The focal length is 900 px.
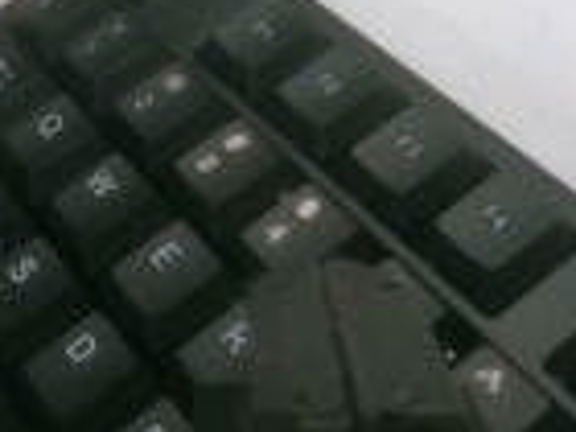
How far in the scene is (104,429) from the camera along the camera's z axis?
12.4 cm

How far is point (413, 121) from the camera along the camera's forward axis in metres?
0.14

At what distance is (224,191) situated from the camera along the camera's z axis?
143 mm

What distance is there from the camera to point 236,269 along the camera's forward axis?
138mm

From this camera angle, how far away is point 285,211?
13.8 cm

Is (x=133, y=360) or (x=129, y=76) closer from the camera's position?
(x=133, y=360)

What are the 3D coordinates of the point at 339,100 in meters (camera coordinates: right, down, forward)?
(0.008, -0.019, 0.150)

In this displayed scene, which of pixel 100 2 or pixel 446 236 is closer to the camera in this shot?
pixel 446 236

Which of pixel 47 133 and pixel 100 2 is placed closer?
pixel 47 133

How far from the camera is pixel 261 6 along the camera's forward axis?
16.6 cm

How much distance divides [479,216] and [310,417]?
68 mm

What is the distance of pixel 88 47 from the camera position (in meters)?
0.17

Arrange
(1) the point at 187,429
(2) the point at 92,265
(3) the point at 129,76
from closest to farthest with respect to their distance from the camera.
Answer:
(1) the point at 187,429 < (2) the point at 92,265 < (3) the point at 129,76

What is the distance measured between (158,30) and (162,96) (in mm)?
21

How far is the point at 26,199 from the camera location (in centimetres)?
15.3

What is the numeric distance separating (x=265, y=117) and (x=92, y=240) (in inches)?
1.45

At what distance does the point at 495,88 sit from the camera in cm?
17.7

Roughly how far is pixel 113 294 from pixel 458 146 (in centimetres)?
5.8

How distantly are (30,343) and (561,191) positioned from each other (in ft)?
0.27

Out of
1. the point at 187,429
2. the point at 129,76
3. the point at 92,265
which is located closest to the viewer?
the point at 187,429

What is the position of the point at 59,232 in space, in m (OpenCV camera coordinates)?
(-0.038, 0.003, 0.147)

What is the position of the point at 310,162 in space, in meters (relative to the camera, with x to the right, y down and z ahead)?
(0.003, -0.009, 0.148)
